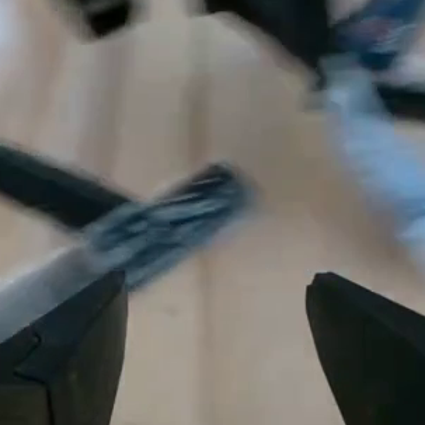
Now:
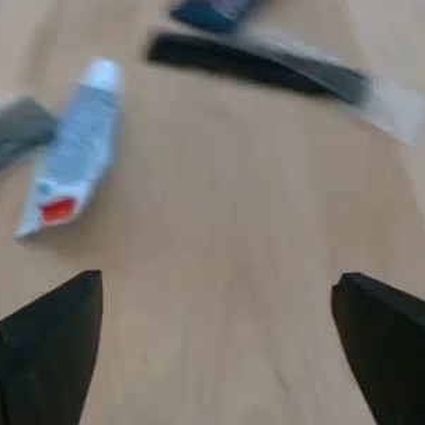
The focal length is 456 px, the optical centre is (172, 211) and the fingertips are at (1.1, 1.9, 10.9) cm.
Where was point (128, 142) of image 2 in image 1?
[329, 208]
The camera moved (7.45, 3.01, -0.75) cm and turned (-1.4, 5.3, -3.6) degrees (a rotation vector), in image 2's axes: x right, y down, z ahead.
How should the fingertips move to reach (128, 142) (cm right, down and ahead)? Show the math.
Same point in image 1: (329, 208)
Lens distortion: small
Without the rotation = (329, 208) rotated by (1.4, -5.3, 3.6) degrees = (283, 205)
Disparity in x = 283 - 128 = 155 px
Pixels from centre = 283 - 172 = 111 px
Depth = (focal length * move right - pixels from centre * move ahead) / disparity = (456 * 7.45 - 111 * (-0.75)) / 155 = (3397.2 - (-83.25)) / 155 = 3480.45 / 155 = 22.5 cm
Right of the camera = (x - centre x) * depth / focal length = (128 - 172) * 22.5 / 456 = -2.2 cm
Down from the camera = (y - centre y) * depth / focal length = (142 - 211) * 22.5 / 456 = -3.4 cm
Offset = (right, down, depth) - fingertips = (-2.2, -3.4, 22.5) - (1.1, 1.9, 10.9) = (-3.3, -5.3, 11.6) cm
Between the fingers? no
